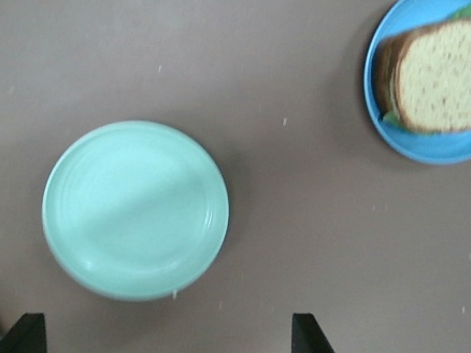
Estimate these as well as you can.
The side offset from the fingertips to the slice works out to 27cm to the right.
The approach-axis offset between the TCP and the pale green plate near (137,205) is 30cm.
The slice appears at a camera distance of 40cm.
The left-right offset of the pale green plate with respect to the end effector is 6cm to the left.
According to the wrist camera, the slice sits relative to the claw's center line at 13cm up.
